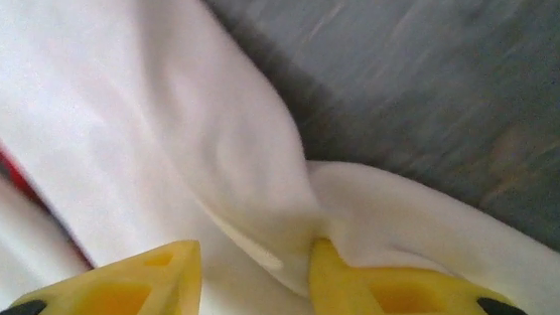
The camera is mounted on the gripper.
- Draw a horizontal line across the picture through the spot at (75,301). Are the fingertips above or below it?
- above
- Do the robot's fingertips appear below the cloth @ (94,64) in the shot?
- yes
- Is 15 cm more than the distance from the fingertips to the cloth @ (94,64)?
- yes
